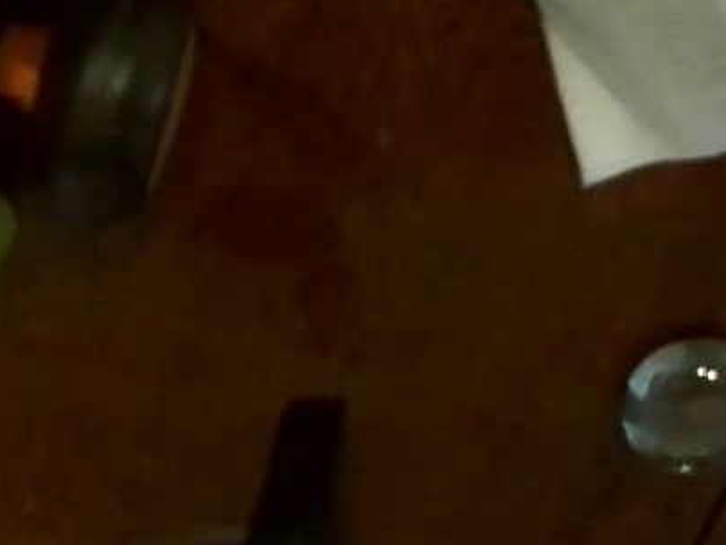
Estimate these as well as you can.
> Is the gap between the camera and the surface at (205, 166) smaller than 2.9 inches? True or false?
False.
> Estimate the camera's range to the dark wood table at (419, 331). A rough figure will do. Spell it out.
Seven inches.
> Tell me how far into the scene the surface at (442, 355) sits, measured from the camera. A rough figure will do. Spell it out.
Seven inches.
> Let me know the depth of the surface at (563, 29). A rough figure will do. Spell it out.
Six inches.
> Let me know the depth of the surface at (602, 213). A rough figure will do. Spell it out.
Seven inches.
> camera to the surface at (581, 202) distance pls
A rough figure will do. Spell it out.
Seven inches.
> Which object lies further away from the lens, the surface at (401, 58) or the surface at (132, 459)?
The surface at (132, 459).
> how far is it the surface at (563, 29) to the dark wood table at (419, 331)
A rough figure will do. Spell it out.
Two inches.
